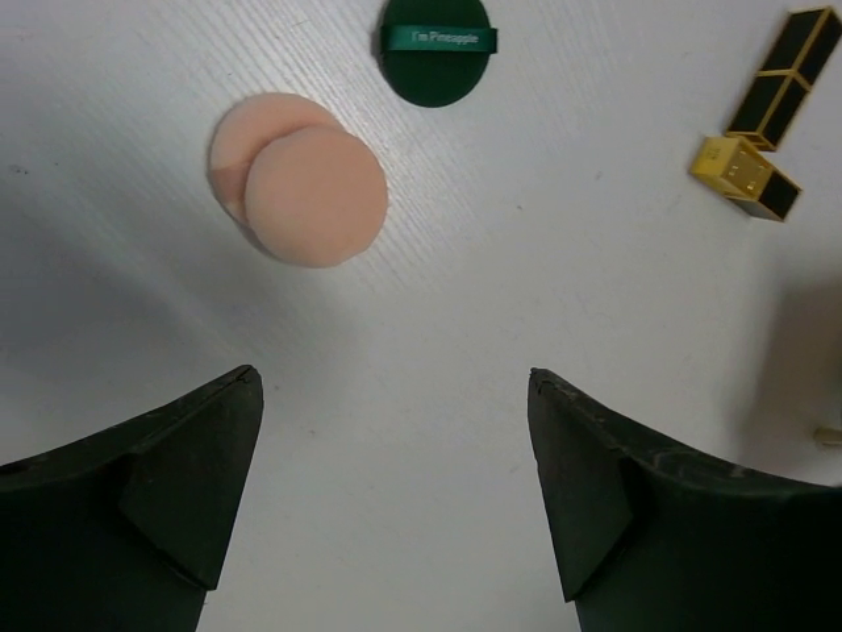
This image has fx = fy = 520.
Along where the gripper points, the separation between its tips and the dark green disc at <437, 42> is 14.5 centimeters.
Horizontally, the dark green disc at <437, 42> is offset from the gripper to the right.
